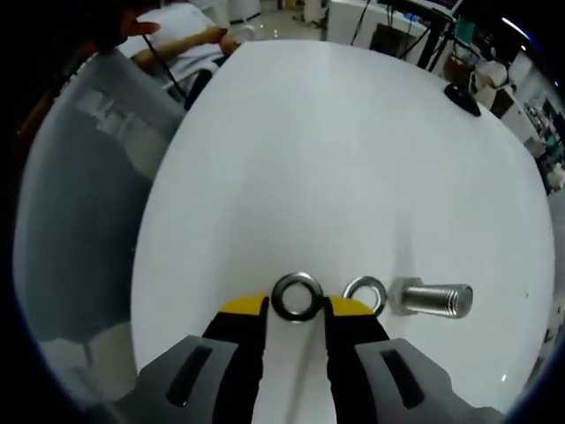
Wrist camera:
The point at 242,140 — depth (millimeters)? around 166 mm
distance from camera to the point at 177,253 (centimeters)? around 13.3 cm
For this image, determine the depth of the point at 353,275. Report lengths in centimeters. around 12.4 cm
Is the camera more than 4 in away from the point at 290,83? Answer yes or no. yes
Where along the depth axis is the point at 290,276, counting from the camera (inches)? around 4.9 in
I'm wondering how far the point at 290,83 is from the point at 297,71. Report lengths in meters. around 0.037 m
